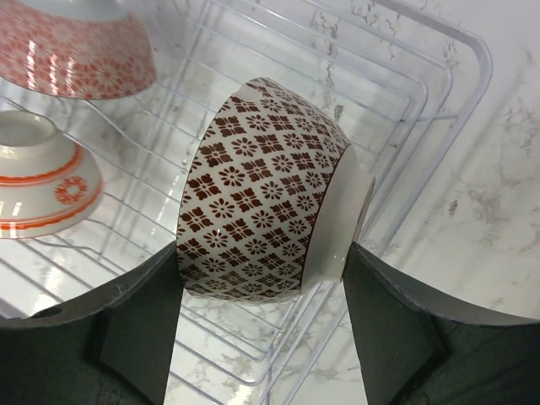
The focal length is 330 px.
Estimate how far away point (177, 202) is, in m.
0.334
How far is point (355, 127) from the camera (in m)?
0.288
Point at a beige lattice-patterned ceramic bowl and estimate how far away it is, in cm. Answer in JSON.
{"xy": [278, 190], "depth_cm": 12.0}
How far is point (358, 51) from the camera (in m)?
0.279
